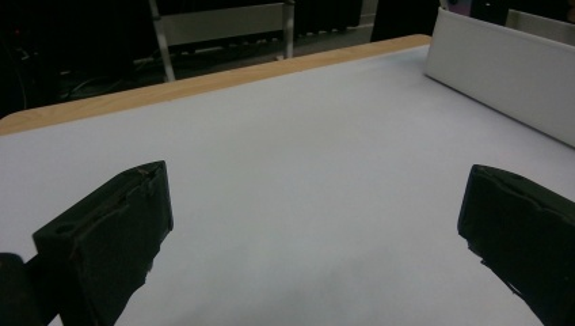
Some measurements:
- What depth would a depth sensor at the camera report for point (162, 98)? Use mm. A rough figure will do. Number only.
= 412
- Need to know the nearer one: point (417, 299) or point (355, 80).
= point (417, 299)
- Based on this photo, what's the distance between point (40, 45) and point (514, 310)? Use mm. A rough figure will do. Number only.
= 2083
